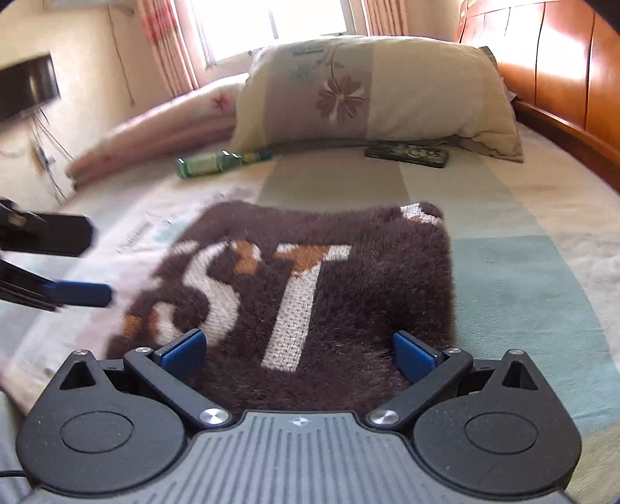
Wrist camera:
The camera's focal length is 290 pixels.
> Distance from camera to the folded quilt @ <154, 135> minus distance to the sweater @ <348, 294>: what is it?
28.6 in
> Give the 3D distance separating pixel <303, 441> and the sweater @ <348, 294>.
4.9 in
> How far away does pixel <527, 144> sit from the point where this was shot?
18.3 in
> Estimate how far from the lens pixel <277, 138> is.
24.0 in
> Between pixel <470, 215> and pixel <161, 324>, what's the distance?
13.9 in
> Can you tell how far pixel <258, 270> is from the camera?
8.0 in
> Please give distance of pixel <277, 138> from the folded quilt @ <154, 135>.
23.5 in
